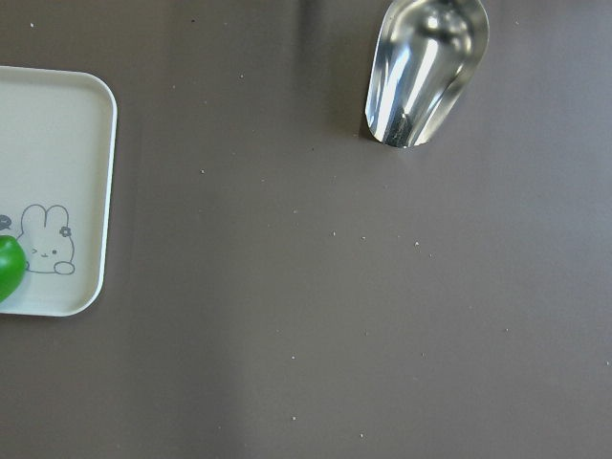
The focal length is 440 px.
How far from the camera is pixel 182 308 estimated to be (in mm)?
412

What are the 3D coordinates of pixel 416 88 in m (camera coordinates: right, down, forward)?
(0.102, -0.131, 0.414)

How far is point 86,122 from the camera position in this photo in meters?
0.41

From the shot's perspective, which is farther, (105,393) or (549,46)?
(549,46)

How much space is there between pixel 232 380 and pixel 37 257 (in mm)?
211

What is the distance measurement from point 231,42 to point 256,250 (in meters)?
0.20

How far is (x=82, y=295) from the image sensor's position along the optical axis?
40.4 cm

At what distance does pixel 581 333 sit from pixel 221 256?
36.3 centimetres

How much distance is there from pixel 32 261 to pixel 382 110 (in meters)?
0.35

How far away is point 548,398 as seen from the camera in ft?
1.42

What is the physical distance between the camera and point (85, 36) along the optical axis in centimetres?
41.8

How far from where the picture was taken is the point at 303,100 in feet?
1.41

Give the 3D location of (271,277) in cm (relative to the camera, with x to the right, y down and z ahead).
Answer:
(-3.4, 4.7, 41.9)

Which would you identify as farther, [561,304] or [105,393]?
[561,304]

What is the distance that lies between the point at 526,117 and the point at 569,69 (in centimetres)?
6.9

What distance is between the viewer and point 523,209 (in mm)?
439

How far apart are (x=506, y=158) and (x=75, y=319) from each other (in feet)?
1.44

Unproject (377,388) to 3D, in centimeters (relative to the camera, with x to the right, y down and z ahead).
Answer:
(6.7, 15.3, 42.1)

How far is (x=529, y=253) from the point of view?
1.437 ft

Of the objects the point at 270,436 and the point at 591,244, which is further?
the point at 591,244

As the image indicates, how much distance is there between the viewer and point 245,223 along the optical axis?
1.378 feet
